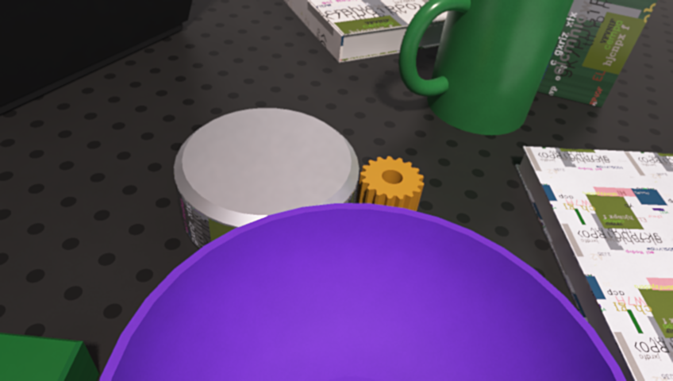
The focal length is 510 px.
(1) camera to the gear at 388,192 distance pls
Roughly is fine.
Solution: The gear at 388,192 sits about 247 millimeters away.
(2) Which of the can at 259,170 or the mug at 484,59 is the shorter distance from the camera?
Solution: Looks like the can.
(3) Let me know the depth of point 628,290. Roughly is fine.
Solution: Point 628,290 sits about 220 millimeters away.
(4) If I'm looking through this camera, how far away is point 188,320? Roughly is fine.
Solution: Estimated at 170 millimeters.
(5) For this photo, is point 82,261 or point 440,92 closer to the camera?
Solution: Point 82,261, by the look of it.
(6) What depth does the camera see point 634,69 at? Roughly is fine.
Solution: About 404 millimeters from the camera.
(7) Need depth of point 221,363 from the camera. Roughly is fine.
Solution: Point 221,363 sits about 178 millimeters away.
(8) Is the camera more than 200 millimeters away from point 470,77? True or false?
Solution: true
